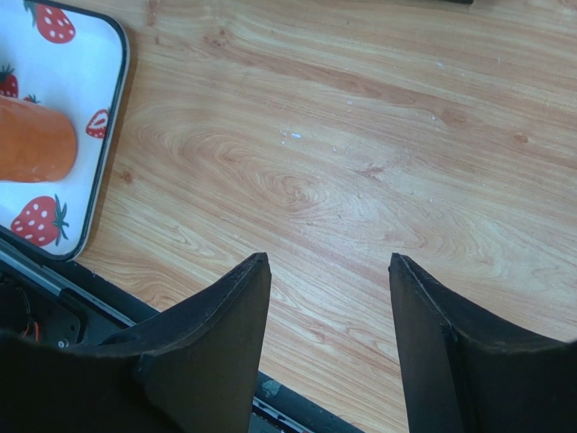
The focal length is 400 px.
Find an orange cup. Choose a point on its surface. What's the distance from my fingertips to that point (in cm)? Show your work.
Where the fingertips would meet: at (327, 263), depth ≈ 14.9 cm
Orange cup: at (5, 137), depth ≈ 36.3 cm
Forward = object depth − fingertip depth = 36.3 − 14.9 = 21.4 cm
Right of the fingertips ≈ -29.8 cm
Down from the fingertips ≈ -9.1 cm
Total distance = √(forward² + right² + down²) = √(21.4² + (-29.8)² + (-9.1)²) = 37.8 cm
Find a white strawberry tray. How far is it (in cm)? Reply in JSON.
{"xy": [46, 47], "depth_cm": 44.9}
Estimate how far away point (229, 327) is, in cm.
9.3
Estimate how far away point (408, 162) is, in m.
0.310
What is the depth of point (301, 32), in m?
0.340
